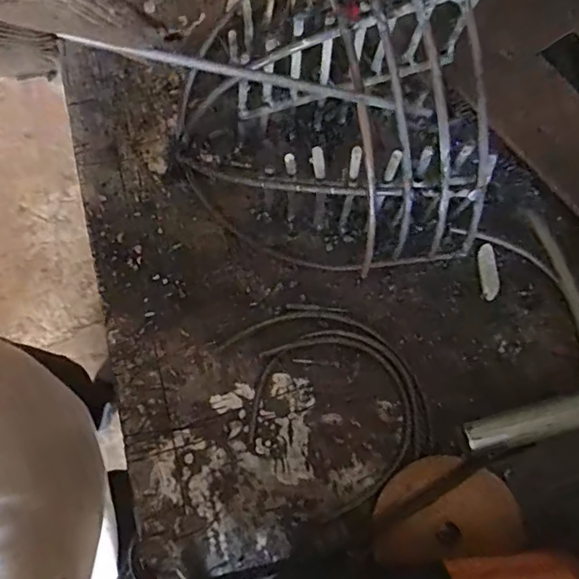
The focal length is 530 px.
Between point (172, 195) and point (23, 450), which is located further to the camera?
point (172, 195)

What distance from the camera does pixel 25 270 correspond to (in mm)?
1293

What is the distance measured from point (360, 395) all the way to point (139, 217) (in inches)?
7.86

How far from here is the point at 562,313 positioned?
37.4 cm

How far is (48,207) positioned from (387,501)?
1.240m

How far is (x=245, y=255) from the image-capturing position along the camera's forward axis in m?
0.384

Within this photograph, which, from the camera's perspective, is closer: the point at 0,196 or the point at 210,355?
the point at 210,355

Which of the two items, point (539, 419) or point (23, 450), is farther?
point (539, 419)

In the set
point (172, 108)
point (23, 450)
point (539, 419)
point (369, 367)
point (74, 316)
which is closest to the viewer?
point (23, 450)

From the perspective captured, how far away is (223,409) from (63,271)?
107.3 cm

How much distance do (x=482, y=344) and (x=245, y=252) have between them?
0.179m

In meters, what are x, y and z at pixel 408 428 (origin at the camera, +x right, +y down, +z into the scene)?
(0.080, 0.094, 0.359)

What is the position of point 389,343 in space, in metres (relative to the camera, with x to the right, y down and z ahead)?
(0.070, 0.038, 0.373)

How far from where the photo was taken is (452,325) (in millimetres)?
376

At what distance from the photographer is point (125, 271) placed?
0.372 metres

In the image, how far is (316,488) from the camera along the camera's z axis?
0.350m

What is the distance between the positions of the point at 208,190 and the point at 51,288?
1039mm

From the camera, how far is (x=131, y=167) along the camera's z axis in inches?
15.37

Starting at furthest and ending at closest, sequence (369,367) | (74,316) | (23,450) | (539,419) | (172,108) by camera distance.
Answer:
(74,316) → (172,108) → (369,367) → (539,419) → (23,450)

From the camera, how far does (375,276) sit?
38.0cm

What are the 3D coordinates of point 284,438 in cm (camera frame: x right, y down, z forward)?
(-0.3, 9.9, 35.7)

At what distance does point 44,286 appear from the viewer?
1.289 meters
